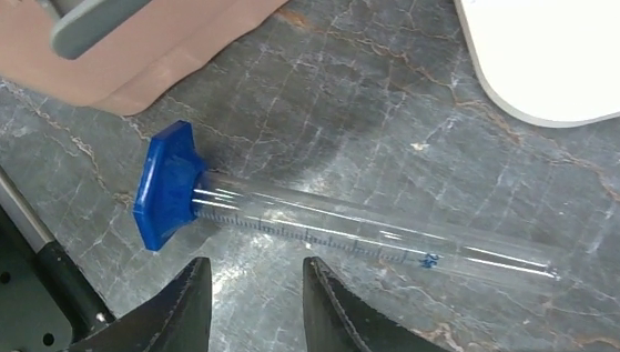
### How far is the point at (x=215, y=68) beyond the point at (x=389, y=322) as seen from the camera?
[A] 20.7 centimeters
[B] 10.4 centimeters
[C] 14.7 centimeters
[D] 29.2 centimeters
C

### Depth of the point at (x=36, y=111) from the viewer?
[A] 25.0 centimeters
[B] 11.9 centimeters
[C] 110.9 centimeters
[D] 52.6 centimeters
A

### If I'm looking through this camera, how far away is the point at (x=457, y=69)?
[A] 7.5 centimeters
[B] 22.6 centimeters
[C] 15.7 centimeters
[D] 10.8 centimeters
B

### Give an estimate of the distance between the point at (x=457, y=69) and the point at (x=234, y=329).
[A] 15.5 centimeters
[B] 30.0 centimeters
A

